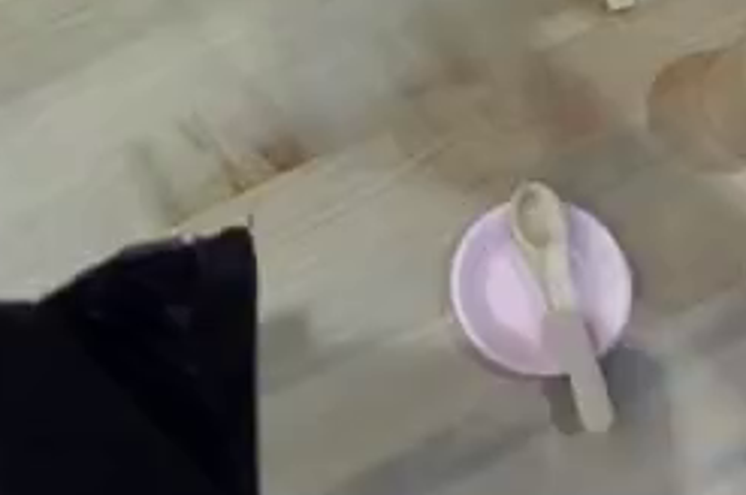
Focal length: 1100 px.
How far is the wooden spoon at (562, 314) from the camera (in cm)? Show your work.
Actual span: about 11.0 cm
Edges: (529, 182), (591, 431)
Span in the image = sqrt((591 - 529)^2 + (431 - 182)^2) = 257 px
Distance = focal length * actual span / span in the image = 1100 * 11.0 / 257 = 47.1 cm
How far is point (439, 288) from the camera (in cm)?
50.2
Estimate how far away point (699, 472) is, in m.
0.479
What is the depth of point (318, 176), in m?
0.517
